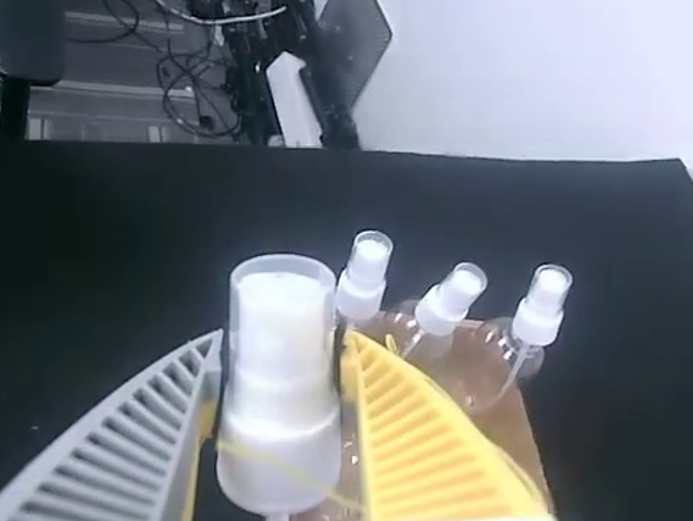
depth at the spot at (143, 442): 9 cm
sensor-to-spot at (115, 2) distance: 166 cm
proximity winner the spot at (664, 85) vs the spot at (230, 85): the spot at (664, 85)
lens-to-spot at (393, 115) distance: 128 cm
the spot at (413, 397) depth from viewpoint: 11 cm
